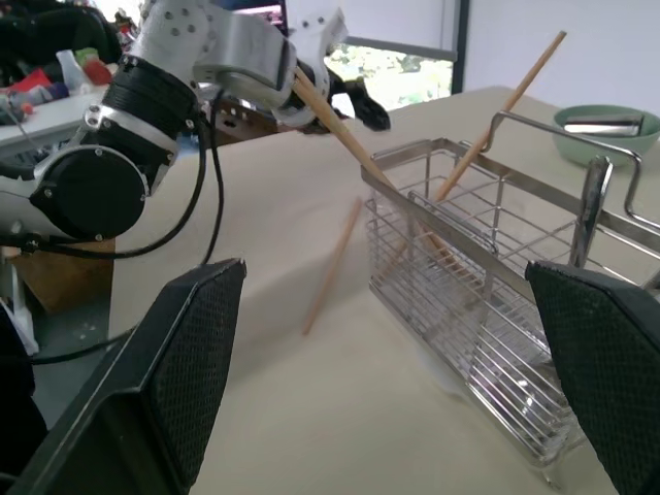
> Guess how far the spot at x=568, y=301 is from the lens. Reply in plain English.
The distance between the lens and the spot at x=568, y=301 is 83 millimetres.
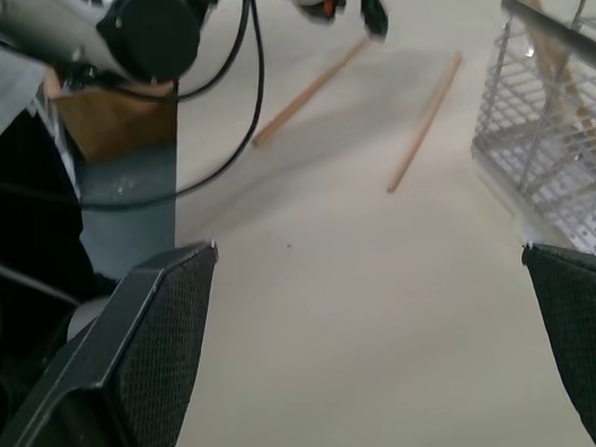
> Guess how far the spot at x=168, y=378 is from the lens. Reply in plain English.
The distance between the lens and the spot at x=168, y=378 is 71 millimetres.
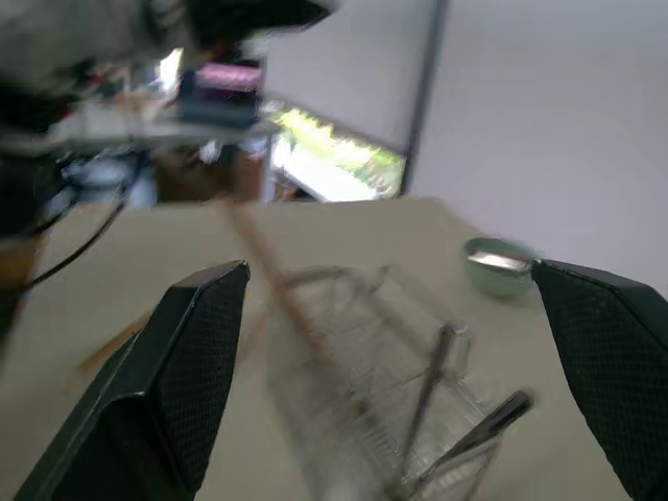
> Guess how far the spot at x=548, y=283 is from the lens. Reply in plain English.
The distance between the lens and the spot at x=548, y=283 is 96 millimetres.
